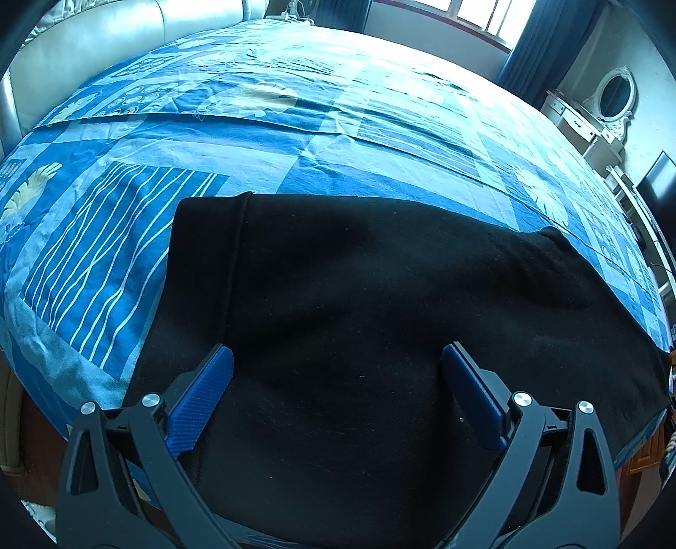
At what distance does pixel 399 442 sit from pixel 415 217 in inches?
4.68

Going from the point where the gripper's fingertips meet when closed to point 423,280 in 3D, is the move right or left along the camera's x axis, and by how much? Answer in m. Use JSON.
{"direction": "right", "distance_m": 0.043}

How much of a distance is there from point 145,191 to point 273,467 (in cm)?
20.0

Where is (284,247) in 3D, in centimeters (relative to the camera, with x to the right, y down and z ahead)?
(-2.5, -1.2, 12.2)

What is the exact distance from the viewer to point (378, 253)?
0.419 ft

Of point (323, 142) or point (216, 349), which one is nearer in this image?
point (216, 349)

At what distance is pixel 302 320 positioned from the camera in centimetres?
10.8

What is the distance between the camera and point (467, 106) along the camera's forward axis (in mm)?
431

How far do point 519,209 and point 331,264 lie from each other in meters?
0.244

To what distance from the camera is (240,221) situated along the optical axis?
12.4cm

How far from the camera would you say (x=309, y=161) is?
19.8cm

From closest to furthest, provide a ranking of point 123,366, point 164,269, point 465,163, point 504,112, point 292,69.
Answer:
point 123,366 → point 164,269 → point 465,163 → point 292,69 → point 504,112

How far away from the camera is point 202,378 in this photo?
3.12 inches

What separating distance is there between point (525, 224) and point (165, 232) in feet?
1.061

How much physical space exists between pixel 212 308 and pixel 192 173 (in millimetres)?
126

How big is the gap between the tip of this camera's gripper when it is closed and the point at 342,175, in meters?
0.129

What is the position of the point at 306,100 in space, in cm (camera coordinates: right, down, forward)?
(-3.9, -21.6, 27.2)

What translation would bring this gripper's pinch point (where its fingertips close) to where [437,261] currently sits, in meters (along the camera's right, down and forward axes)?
(0.053, -0.041, 0.001)

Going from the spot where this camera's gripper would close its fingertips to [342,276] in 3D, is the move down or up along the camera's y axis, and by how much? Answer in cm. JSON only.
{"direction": "up", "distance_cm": 3.3}

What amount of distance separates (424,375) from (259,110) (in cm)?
29.5

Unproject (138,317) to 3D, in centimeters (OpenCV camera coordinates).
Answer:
(-10.9, 2.4, 11.0)

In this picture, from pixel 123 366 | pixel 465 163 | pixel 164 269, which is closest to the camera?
pixel 123 366

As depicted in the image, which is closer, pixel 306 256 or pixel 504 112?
pixel 306 256

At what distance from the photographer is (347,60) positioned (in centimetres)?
45.4

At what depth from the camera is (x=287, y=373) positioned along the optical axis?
0.327 ft

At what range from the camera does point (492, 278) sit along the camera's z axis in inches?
5.44

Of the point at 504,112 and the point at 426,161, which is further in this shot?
the point at 504,112
